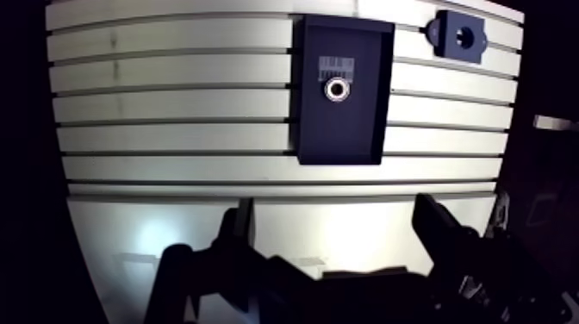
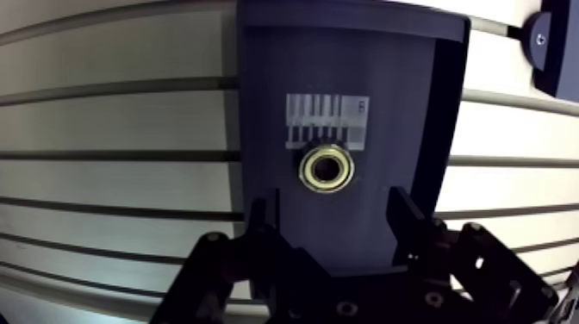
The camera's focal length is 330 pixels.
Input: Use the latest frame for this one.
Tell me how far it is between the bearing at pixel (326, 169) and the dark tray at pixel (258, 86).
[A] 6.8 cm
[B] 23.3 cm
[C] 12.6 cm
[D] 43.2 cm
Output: A
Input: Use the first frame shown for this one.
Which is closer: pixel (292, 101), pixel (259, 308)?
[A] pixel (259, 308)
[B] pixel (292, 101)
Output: A
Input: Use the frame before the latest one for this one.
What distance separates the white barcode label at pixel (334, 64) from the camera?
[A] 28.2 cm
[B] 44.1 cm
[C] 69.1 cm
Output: B
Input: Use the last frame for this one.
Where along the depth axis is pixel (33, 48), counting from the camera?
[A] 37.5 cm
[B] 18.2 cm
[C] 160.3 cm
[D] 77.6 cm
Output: B
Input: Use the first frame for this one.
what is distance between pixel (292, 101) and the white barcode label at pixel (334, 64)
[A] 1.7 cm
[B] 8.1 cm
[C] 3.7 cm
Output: B
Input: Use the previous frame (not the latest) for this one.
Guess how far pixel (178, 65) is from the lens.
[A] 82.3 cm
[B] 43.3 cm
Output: B
